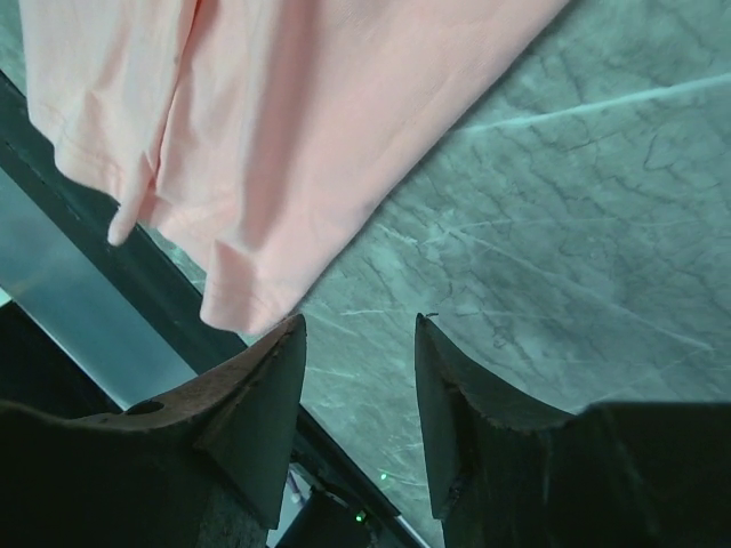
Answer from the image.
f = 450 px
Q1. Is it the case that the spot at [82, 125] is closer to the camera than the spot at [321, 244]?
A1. no

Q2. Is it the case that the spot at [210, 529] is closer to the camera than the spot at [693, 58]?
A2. yes

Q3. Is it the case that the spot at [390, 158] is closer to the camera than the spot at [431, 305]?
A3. yes

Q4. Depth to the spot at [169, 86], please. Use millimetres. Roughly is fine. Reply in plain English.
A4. Roughly 210 millimeters.

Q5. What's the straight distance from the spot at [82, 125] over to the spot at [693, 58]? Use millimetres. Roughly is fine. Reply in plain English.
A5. It's about 311 millimeters.

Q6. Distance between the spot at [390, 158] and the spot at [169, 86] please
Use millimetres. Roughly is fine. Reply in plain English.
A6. That's roughly 120 millimeters.

